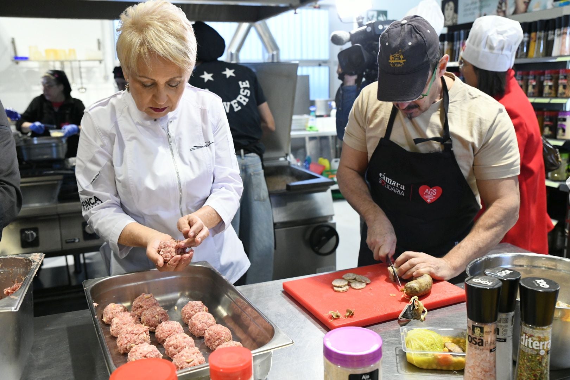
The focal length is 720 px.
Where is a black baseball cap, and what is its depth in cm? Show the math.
Pixel: (405, 58)
Opposite edges: (392, 102), (418, 16)
Apparent size = sqrt((418 - 392)**2 + (102 - 16)**2) = 90 px
True size ~ 25.0 cm
Depth = focal length * true size / apparent size = 720 * 25.0 / 90 = 200.0 cm
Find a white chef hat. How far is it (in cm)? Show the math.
Pixel: (493, 43)
Opposite edges: (470, 63), (517, 21)
Apparent size = sqrt((517 - 470)**2 + (63 - 21)**2) = 63 px
True size ~ 24.2 cm
Depth = focal length * true size / apparent size = 720 * 24.2 / 63 = 276.6 cm
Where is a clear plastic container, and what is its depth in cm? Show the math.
Pixel: (436, 356)
Opposite edges: (401, 348), (464, 353)
Apparent size = sqrt((464 - 401)**2 + (353 - 348)**2) = 63 px
True size ~ 14.2 cm
Depth = focal length * true size / apparent size = 720 * 14.2 / 63 = 162.3 cm
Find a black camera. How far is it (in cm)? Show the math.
Pixel: (361, 49)
Opposite edges: (353, 74), (370, 21)
Apparent size = sqrt((370 - 353)**2 + (74 - 21)**2) = 56 px
True size ~ 24.7 cm
Depth = focal length * true size / apparent size = 720 * 24.7 / 56 = 317.6 cm
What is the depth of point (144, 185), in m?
2.00
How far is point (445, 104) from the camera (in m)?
2.13
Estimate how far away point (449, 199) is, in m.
2.20
